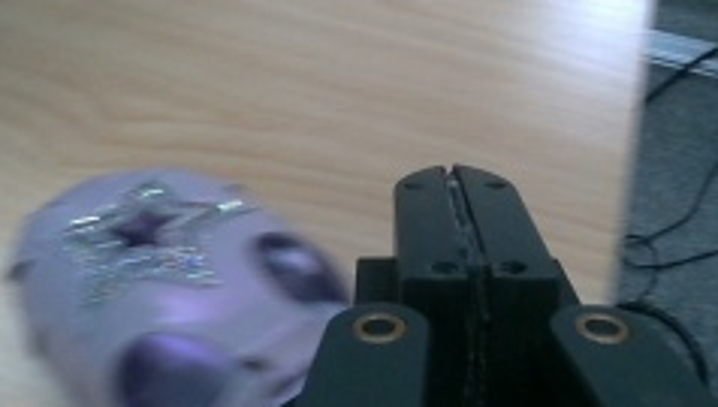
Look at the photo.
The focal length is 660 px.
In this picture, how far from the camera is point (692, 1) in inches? around 50.5 in
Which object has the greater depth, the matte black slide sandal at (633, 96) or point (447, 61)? not in frame
